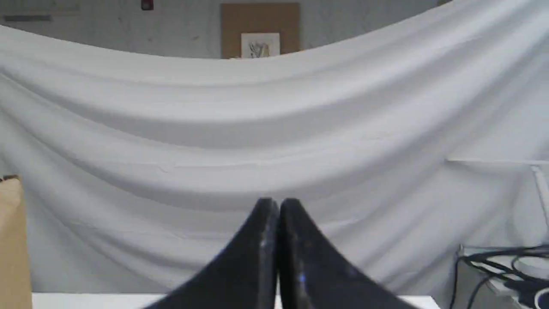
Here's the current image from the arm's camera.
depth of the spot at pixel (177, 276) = 51.7 inches
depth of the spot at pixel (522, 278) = 41.7 inches
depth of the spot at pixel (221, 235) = 51.2 inches
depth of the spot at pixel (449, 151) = 47.3 inches
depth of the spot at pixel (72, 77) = 48.0 inches
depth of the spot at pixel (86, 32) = 130.4 inches
